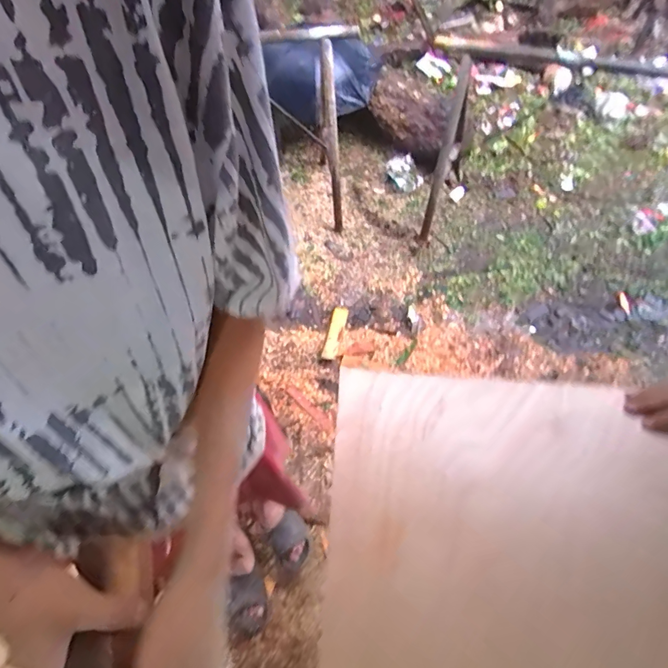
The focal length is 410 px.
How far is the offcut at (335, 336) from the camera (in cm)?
194.4
